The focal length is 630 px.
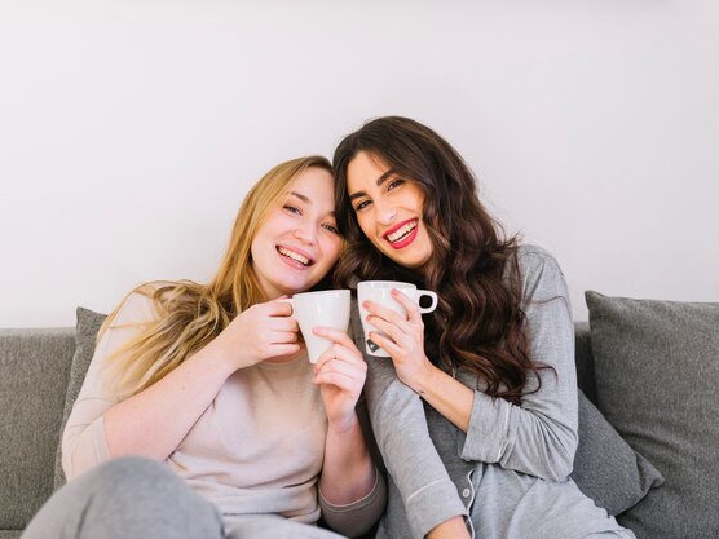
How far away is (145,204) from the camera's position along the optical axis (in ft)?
5.49

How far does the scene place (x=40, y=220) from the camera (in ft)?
5.43

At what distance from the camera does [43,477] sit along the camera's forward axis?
1.40m

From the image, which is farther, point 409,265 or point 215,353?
point 409,265

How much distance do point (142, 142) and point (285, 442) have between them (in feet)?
2.94

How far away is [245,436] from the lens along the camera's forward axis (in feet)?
4.00

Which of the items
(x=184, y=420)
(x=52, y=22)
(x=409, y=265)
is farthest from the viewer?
(x=52, y=22)

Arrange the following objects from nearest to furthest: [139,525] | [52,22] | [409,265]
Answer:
1. [139,525]
2. [409,265]
3. [52,22]

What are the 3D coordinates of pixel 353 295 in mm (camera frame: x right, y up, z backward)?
(-13, -60, -1462)

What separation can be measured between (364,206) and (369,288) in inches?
12.7

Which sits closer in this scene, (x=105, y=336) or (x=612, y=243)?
(x=105, y=336)

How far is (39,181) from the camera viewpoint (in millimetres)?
1648

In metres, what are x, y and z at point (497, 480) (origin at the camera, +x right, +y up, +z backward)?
(0.26, -0.39, -1.18)

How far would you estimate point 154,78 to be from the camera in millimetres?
1659

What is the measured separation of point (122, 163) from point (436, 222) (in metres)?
0.86

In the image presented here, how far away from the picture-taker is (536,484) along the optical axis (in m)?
1.16

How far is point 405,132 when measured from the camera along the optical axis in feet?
4.52

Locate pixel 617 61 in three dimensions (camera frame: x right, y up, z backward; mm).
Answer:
(727, 587, -1769)

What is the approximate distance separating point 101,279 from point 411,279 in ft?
2.71

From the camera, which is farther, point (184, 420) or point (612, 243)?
point (612, 243)

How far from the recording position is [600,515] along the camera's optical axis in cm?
113

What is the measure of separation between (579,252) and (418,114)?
61 centimetres

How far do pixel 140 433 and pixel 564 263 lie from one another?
1225 millimetres
